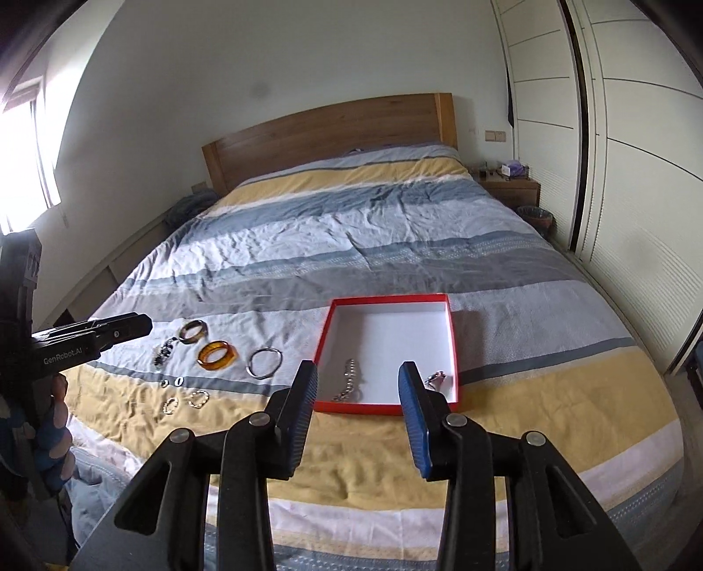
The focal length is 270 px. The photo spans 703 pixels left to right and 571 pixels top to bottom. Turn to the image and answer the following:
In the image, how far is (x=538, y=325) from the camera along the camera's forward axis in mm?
398

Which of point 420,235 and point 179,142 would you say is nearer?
point 420,235

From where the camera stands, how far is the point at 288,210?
3.763 ft

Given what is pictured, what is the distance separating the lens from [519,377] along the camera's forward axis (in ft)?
1.09

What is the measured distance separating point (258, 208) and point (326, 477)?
131.8 cm

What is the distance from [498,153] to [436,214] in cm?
135.6

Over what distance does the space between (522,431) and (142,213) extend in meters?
2.37

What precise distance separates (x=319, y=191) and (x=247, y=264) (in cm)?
70.9

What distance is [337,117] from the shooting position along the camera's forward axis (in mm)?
1518

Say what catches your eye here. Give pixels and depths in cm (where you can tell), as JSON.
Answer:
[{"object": "silver bangle", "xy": [263, 362]}, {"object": "silver watch", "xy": [436, 377], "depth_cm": 36.5}, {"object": "silver chain", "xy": [348, 382]}, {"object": "brown bangle", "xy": [193, 331]}, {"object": "amber bangle", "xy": [217, 354]}, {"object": "nightstand", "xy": [512, 186], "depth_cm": 141.5}]

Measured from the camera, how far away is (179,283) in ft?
2.59

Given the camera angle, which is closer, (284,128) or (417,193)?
(417,193)

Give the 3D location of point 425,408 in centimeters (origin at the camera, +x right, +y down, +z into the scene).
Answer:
(2.2, 3.5, 8.1)

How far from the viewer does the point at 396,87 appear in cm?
139.7

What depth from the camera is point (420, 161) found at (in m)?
1.34

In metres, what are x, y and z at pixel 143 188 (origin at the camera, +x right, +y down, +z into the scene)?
(-1.654, -0.858, 1.468)

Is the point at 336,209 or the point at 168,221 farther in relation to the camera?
the point at 168,221

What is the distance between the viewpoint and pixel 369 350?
17.13 inches
